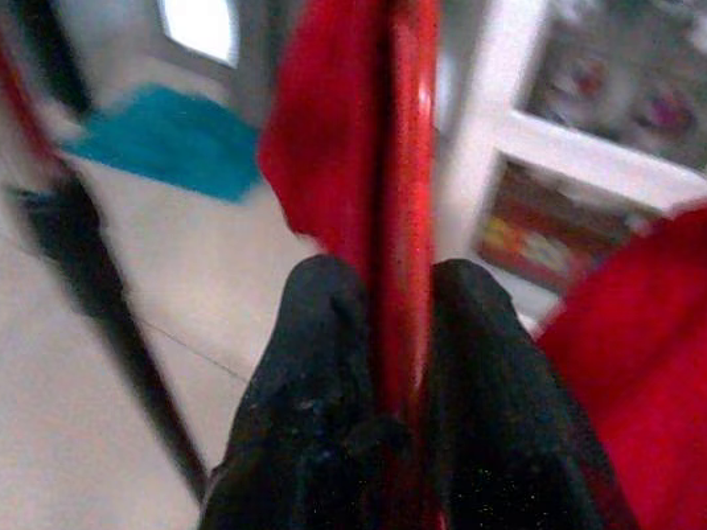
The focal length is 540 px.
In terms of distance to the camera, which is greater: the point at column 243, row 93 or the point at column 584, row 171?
The point at column 243, row 93.

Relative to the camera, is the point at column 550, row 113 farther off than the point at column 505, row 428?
Yes.

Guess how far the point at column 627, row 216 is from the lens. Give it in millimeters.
689 mm.

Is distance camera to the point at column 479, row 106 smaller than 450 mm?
No.

